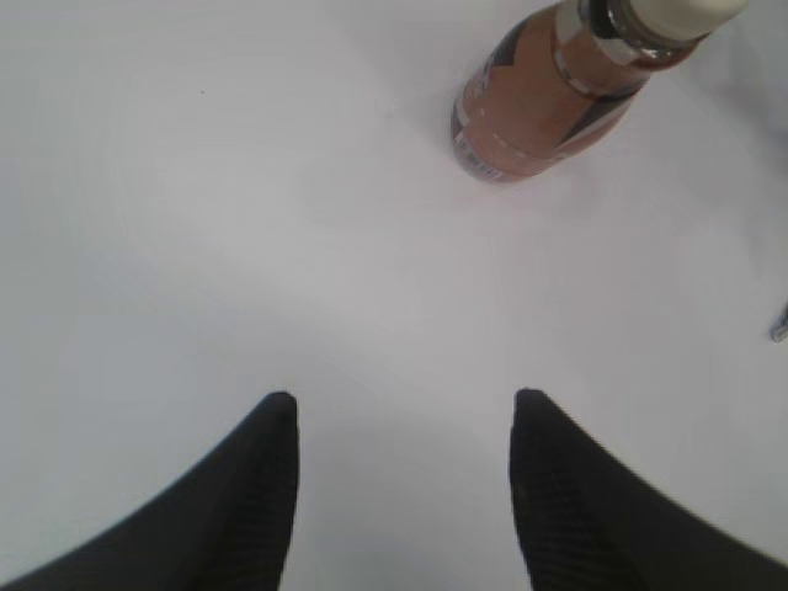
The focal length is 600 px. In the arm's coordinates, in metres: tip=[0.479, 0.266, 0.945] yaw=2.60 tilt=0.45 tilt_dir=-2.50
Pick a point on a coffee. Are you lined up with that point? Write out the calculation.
Coffee: at (562, 88)
Going straight down, the gripper lands at: (335, 356)
Offset right in the picture: about 0.068 m
Offset up in the picture: about 0.100 m
Picture right, in the arm's axes = (cos(yaw), sin(yaw)) = (cos(2.60), sin(2.60)) = (-0.857, 0.516)
Picture up, in the arm's axes = (-sin(yaw), cos(yaw)) = (-0.516, -0.857)
Move = offset right * picture right + offset up * picture up = 0.068 * (-0.857, 0.516) + 0.100 * (-0.516, -0.857) = (-0.110, -0.051) m
Goal = tip + move = (0.479, 0.266) + (-0.110, -0.051) = (0.369, 0.215) m
Distance to move = sqrt((-0.110)^2 + (-0.051)^2) = 0.121 m
Lined up (within 0.02 m)? 0.121 >= 0.02, so no
